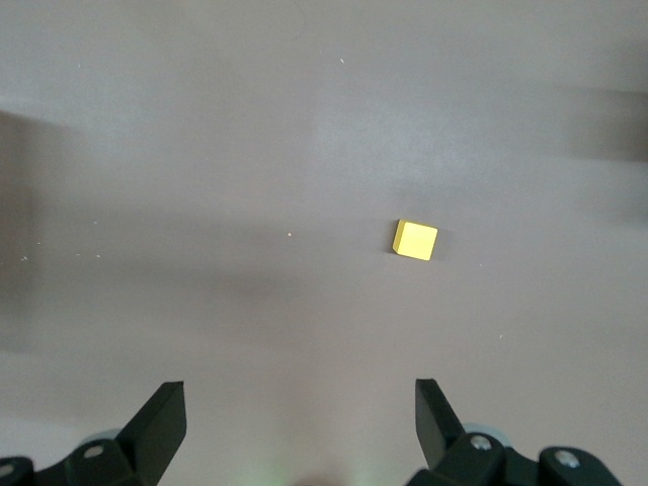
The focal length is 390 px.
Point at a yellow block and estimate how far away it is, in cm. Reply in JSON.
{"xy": [415, 238], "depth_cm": 58.0}
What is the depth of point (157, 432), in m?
0.125
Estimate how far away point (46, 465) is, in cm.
70.7
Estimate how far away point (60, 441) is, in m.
0.699
